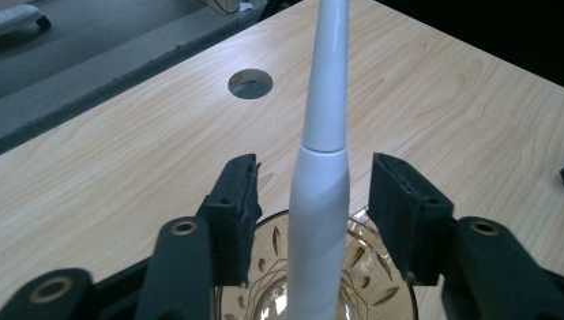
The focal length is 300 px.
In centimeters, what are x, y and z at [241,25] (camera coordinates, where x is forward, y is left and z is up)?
(142.3, 19.4, 65.0)

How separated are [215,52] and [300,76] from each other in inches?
4.30

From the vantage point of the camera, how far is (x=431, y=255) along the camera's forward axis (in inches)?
2.91

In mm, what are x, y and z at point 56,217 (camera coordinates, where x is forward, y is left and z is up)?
(238, 182, -46)

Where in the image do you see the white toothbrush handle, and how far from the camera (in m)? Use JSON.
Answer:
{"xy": [320, 222], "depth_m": 0.089}

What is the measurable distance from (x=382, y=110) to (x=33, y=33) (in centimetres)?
173.8

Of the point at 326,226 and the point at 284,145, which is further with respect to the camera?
the point at 284,145

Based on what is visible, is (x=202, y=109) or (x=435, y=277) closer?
(x=435, y=277)

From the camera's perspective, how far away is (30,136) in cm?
109.7

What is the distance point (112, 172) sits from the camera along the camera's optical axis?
0.858ft

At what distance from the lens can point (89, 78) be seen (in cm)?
120.4

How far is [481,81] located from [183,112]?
33.2 centimetres

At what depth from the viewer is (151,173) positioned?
261 millimetres

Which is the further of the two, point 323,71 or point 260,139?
point 260,139

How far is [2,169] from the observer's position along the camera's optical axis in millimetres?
263

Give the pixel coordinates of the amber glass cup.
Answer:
(383, 297)

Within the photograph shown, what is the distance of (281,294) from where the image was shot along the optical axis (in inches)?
7.70

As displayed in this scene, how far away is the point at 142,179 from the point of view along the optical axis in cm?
25.8

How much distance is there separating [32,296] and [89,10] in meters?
1.87
